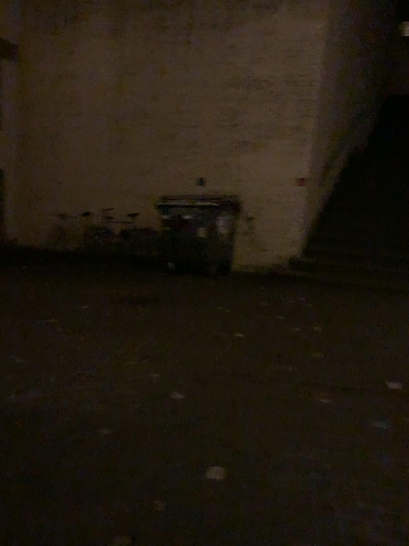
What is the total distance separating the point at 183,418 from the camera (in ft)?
9.43

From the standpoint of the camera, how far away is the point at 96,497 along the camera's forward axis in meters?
2.06

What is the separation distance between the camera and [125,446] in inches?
98.7

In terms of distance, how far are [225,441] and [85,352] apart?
6.02 feet

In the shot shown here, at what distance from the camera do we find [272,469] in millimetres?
2352

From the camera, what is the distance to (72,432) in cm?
262

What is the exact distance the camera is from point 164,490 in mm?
2131

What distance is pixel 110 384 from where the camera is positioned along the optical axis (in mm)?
3363

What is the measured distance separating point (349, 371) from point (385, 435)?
105 cm

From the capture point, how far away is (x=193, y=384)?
11.3ft

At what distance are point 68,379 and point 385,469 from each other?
2.23 m

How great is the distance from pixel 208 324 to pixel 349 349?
148 cm

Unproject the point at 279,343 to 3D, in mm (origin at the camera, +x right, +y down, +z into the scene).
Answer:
(734, 743, 4406)

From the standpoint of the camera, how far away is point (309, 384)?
354 cm

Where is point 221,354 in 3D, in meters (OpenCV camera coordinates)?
(0.16, 0.79, 4.12)

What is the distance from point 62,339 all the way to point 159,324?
1.05 meters

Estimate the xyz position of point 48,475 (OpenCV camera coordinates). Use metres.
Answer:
(-0.75, 1.02, 2.21)

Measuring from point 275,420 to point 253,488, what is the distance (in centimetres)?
77
